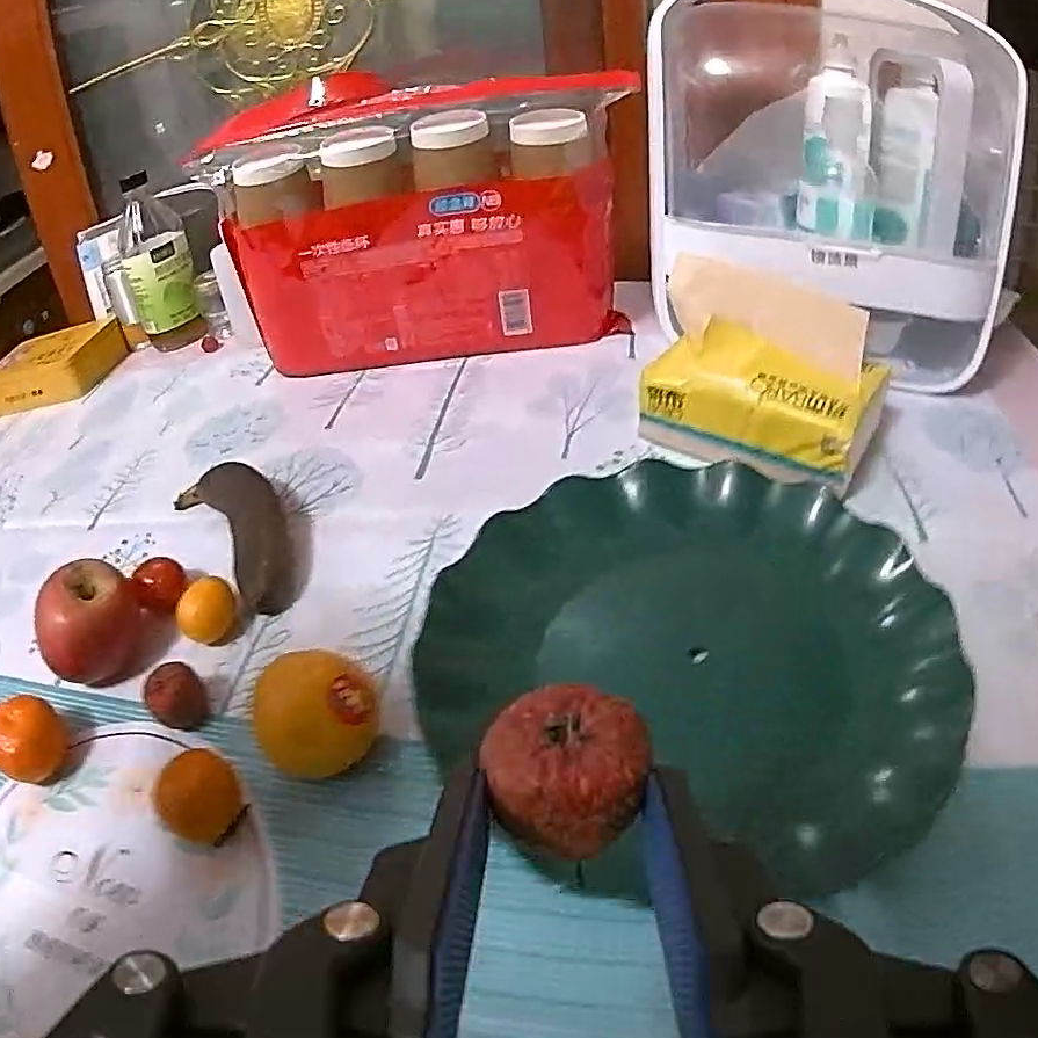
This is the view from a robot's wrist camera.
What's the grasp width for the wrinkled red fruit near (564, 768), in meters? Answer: 0.03
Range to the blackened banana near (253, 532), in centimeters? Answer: 36
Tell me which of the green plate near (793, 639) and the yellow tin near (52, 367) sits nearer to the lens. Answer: green plate
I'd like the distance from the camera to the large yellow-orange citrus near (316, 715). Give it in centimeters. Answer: 26
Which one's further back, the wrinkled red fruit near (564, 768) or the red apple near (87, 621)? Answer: red apple
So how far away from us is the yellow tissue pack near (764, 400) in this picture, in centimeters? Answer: 37
